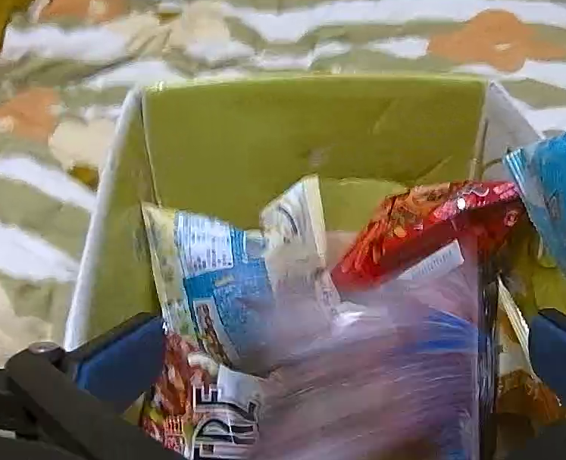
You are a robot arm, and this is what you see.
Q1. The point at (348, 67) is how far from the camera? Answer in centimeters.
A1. 96.1

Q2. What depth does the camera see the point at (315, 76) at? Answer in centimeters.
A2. 36.4

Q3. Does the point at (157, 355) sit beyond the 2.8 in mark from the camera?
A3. Yes

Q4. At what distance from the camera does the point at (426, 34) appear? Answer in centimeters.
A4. 104.6

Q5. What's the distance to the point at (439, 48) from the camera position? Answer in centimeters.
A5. 101.0

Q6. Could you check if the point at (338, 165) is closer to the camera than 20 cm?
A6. No

